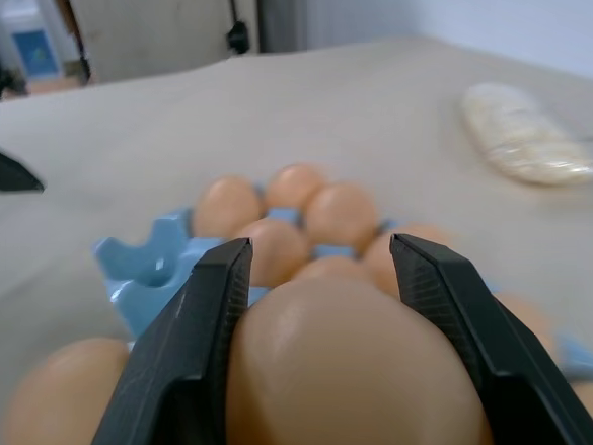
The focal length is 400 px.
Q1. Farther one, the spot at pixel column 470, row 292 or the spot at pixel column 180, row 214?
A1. I'd go with the spot at pixel column 180, row 214.

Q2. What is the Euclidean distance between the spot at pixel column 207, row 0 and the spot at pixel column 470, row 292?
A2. That's roughly 0.968m.

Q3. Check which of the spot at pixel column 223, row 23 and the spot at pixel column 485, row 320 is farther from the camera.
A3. The spot at pixel column 223, row 23 lies farther out.

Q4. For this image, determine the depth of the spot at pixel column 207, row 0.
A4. The camera is 0.869m from the spot at pixel column 207, row 0.

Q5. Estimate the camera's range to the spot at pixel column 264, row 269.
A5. Depth: 0.176m.

